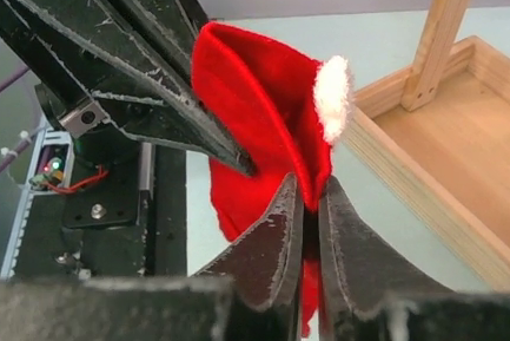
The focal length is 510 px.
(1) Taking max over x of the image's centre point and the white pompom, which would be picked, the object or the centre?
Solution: The object
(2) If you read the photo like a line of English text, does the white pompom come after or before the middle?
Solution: After
